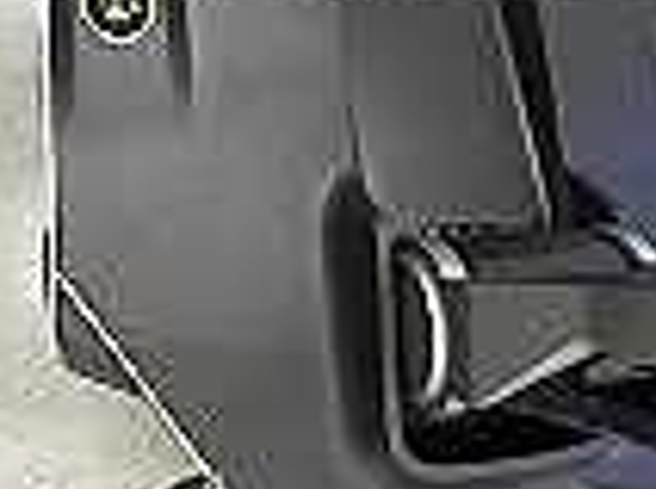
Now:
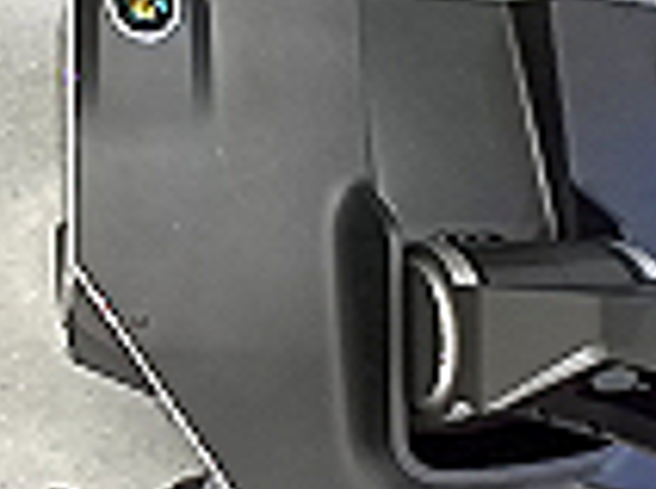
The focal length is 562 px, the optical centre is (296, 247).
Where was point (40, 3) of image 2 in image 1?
[22, 1]
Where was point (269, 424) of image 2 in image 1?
[261, 424]
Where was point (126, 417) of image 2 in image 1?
[126, 417]
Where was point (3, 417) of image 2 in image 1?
[3, 418]
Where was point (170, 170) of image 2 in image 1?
[152, 173]
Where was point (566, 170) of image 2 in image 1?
[560, 157]
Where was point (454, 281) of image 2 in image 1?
[442, 275]
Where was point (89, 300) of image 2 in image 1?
[76, 309]
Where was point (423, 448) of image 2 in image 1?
[418, 443]
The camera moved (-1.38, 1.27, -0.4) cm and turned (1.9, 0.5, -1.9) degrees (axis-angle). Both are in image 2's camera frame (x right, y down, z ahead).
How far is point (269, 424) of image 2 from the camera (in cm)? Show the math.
Same point in image 1: (261, 424)
Lens distortion: small
Without the rotation = (261, 424) rotated by (-1.9, -0.5, 1.9) degrees = (249, 443)
Parallax in x = 249 − 269 = -20 px
Pixels from centre = 249 − 296 = -47 px
Depth = (focal length × move right − pixels from centre × move ahead) ÷ parallax = (562 × (-1.38) − (-47) × (-0.4)) ÷ (-20) = (-775.56 − 18.8) ÷ (-20) = -794.36 ÷ (-20) = 39.7 cm
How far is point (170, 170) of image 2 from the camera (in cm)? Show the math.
Same point in image 1: (152, 173)
Lens distortion: small
Without the rotation = (152, 173) rotated by (-1.9, -0.5, 1.9) degrees = (150, 187)
Parallax in x = 150 − 170 = -20 px
Pixels from centre = 150 − 296 = -146 px
Depth = (focal length × move right − pixels from centre × move ahead) ÷ parallax = (562 × (-1.38) − (-146) × (-0.4)) ÷ (-20) = (-775.56 − 58.4) ÷ (-20) = -833.96 ÷ (-20) = 41.7 cm
